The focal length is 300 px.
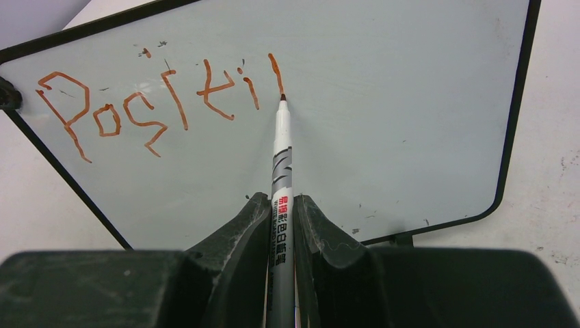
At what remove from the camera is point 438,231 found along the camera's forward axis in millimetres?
263

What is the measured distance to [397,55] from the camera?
0.16 m

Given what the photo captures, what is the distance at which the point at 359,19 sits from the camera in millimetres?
151

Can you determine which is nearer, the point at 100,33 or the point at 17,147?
the point at 100,33

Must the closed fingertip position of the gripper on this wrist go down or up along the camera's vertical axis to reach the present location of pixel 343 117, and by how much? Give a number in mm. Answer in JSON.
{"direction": "up", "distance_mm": 47}

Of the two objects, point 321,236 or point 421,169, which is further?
point 421,169

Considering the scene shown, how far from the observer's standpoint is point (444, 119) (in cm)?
18.7

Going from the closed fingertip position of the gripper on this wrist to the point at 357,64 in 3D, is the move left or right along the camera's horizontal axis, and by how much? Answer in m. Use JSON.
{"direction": "right", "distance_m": 0.042}

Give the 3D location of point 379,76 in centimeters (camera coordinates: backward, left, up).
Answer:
(-16.9, -5.2, 5.0)

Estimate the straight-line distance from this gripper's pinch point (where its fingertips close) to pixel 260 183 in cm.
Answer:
6.2

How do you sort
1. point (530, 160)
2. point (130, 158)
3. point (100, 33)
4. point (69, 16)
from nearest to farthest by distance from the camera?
point (100, 33) → point (130, 158) → point (530, 160) → point (69, 16)

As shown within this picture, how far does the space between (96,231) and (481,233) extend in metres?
0.39

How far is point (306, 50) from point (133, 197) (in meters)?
0.15

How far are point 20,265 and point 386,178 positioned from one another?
0.21 meters

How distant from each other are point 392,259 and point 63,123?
0.20 m

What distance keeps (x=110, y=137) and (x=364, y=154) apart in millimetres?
162

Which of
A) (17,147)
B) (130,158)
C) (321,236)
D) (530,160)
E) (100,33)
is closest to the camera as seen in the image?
(321,236)

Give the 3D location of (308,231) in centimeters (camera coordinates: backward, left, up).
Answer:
(-9.1, -0.6, -2.1)

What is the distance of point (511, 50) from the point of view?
0.16 meters

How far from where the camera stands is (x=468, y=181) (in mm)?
219

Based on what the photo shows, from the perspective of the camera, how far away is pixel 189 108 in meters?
0.17

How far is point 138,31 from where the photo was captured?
149 mm

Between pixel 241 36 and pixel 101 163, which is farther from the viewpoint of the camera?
pixel 101 163

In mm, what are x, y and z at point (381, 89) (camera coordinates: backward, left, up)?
(-173, -55, 44)

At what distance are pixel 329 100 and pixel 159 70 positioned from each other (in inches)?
3.82

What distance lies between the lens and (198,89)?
16.8 cm

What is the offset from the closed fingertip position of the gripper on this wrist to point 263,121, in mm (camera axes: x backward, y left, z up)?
(-33, 12, 44)
